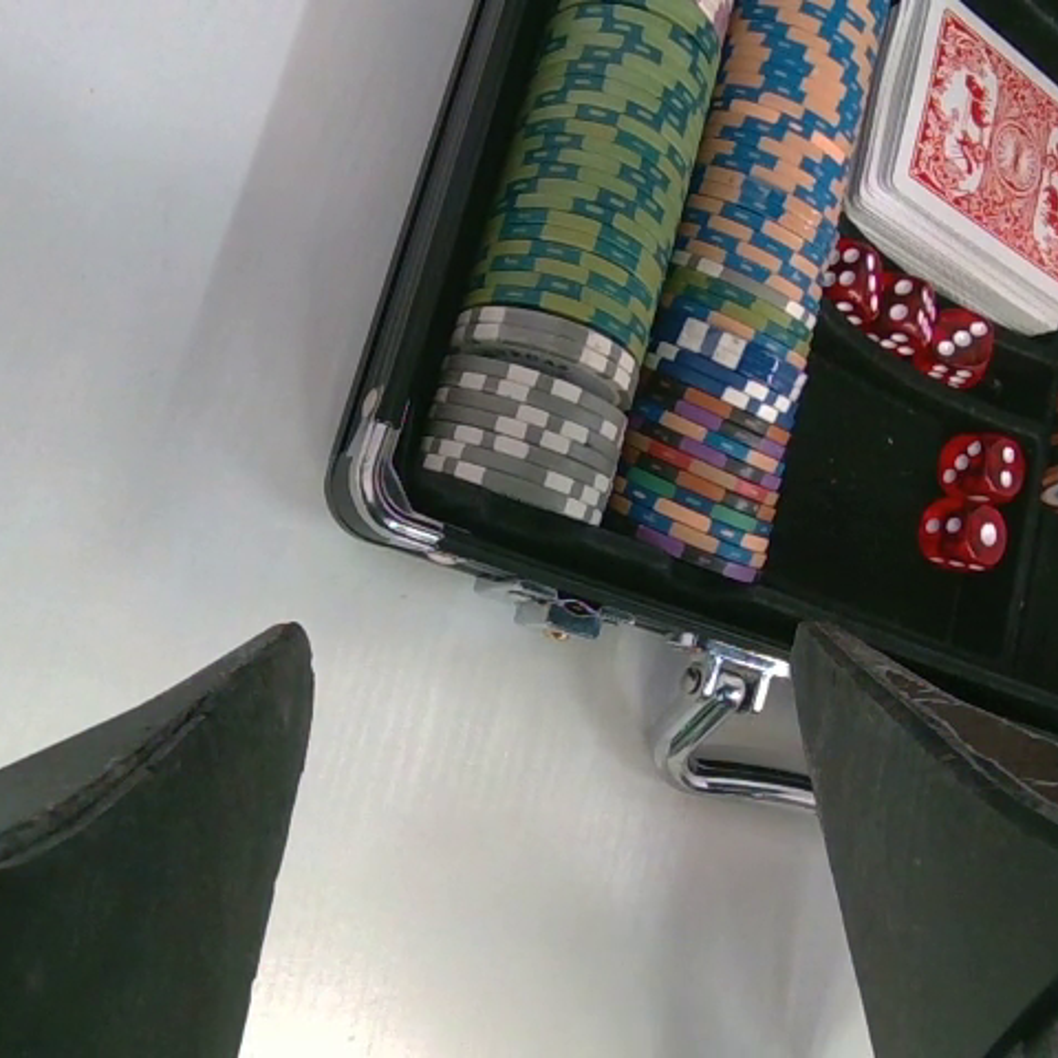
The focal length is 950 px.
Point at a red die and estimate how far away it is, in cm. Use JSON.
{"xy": [981, 457], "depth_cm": 27.5}
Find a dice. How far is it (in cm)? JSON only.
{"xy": [957, 358], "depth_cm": 26.4}
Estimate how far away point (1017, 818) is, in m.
0.08
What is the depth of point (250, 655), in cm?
12.7
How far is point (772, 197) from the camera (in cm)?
20.9
